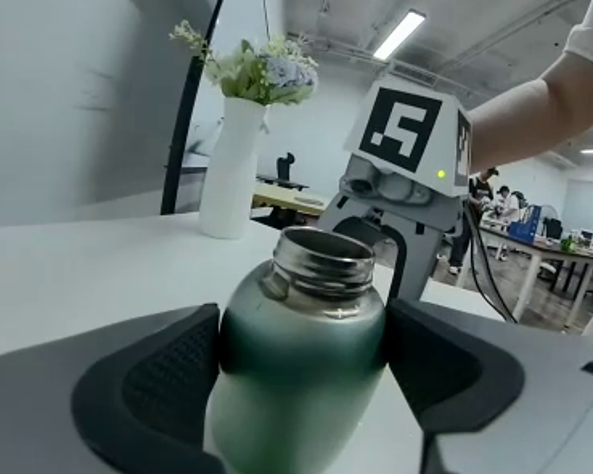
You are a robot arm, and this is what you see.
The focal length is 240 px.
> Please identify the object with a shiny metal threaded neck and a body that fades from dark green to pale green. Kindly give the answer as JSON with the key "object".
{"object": "open bottle or flask"}
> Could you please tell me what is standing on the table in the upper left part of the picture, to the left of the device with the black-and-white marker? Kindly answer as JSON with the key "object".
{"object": "white vase with flowers"}
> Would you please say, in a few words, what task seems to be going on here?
Gripping a green metal-necked bottle
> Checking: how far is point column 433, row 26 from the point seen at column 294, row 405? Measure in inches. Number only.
171.3
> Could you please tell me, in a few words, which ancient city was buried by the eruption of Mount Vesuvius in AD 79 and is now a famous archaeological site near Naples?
Pompeii
